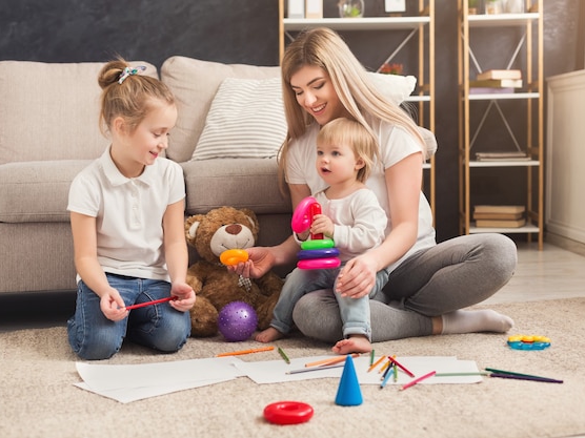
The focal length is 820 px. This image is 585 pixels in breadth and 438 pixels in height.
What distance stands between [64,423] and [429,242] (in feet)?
3.69

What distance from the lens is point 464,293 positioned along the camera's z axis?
2.04 metres

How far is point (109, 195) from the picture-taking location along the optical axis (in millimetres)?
2048

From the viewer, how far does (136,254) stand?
82.9 inches

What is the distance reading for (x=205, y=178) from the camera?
2.51 m

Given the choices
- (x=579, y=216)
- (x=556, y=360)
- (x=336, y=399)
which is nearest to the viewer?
(x=336, y=399)

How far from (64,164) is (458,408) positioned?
5.04 feet

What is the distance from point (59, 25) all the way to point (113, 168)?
6.77ft

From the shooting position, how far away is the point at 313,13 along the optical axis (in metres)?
3.82

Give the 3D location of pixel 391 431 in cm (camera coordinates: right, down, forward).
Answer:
(17, 37, 141)

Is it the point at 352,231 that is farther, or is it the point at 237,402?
the point at 352,231

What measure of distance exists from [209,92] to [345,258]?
1.42 metres

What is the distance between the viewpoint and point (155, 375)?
5.82 feet

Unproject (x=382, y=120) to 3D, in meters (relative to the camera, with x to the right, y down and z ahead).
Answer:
(0.24, -0.26, 2.15)

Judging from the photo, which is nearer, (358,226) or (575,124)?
(358,226)

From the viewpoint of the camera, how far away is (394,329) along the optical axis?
6.79 ft

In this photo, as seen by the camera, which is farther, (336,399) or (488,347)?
(488,347)

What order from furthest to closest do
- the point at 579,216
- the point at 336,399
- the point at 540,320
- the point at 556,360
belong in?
the point at 579,216
the point at 540,320
the point at 556,360
the point at 336,399

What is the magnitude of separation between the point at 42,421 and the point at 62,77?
6.68 ft

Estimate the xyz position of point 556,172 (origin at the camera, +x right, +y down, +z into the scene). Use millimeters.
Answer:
(1321, -232, 4087)

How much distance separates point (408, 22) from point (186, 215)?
6.16ft

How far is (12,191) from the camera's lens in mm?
2387

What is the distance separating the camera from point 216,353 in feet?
6.61
